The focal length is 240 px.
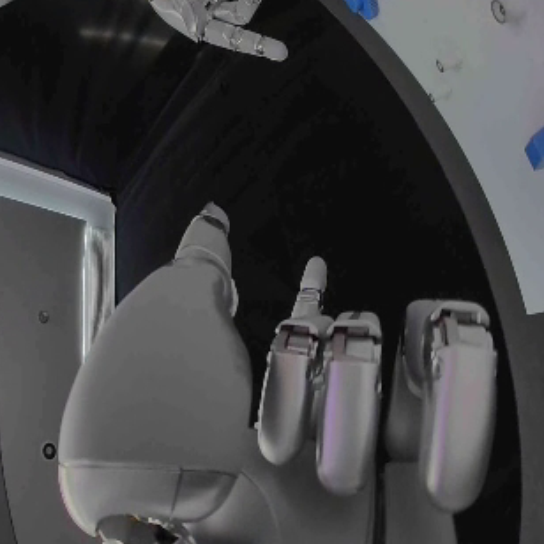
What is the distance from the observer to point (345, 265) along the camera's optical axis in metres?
0.469

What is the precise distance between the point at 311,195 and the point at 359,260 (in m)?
0.163

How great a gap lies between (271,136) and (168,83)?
35.41 inches

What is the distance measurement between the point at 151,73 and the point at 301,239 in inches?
45.99

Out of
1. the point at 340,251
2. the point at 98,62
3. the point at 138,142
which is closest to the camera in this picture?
the point at 340,251

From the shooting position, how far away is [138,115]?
1.165 metres

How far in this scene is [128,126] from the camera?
1187 mm

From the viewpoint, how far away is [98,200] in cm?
137.3

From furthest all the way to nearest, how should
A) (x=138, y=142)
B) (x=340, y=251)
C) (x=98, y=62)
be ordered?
(x=138, y=142) → (x=98, y=62) → (x=340, y=251)

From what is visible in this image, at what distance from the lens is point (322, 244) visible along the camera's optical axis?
0.504 metres

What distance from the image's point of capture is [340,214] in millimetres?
484

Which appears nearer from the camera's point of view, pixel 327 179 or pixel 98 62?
pixel 327 179

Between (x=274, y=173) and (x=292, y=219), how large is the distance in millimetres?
122

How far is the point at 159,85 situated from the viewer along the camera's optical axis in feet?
3.561

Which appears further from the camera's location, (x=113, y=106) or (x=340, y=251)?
(x=113, y=106)

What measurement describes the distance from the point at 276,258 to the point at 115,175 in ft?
4.833

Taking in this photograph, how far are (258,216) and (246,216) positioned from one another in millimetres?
45

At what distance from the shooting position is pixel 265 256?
1.933ft

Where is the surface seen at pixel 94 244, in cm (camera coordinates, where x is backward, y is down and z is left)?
(-126.8, -16.4, 113.3)

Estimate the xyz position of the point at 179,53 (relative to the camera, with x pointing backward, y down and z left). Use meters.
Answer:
(-0.994, -0.917, 0.449)

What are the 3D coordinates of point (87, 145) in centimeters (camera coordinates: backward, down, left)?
(-116.5, -67.9, 115.1)

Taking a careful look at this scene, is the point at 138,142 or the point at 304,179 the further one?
the point at 138,142

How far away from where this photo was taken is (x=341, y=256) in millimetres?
474
